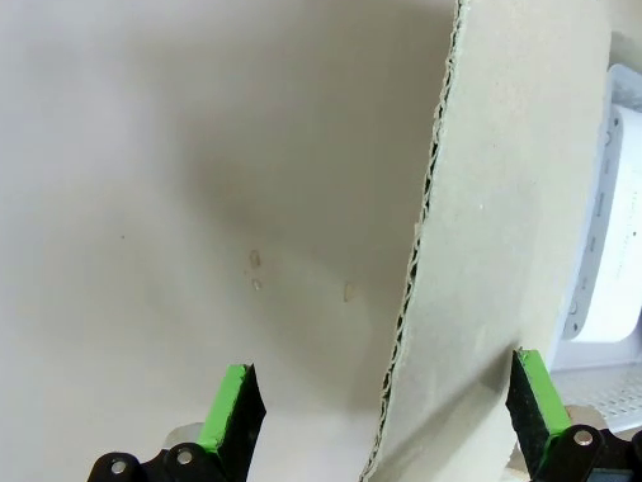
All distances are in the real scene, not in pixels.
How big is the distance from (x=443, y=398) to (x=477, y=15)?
10.1cm

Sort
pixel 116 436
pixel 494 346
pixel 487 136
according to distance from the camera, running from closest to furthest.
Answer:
pixel 487 136, pixel 494 346, pixel 116 436

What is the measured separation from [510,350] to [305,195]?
0.458ft

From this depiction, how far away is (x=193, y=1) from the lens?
0.686 ft

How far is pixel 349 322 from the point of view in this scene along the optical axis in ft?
0.88

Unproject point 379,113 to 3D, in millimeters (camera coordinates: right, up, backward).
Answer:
(32, 69, -243)

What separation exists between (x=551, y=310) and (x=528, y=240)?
0.04 meters

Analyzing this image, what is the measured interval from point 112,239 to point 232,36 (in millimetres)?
123

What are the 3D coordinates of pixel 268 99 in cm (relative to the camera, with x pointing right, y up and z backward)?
(-2.8, 7.3, -22.9)

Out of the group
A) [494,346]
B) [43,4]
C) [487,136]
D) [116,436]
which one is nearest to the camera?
[487,136]

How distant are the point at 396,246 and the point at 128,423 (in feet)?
0.64

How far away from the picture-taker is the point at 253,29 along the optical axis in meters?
0.22

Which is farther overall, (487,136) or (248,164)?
(248,164)

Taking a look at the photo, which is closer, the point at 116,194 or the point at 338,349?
the point at 116,194

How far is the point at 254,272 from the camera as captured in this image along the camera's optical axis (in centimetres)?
24.8

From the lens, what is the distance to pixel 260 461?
277 millimetres

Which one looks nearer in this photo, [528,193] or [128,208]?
[528,193]

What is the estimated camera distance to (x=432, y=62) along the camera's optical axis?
0.24 meters

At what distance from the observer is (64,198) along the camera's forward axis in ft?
0.71

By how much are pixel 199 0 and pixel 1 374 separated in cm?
24.6

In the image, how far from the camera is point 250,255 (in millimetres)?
245

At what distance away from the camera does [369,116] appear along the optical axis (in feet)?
0.79

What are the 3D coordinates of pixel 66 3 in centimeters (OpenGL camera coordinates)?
(-13.6, 12.3, -19.4)
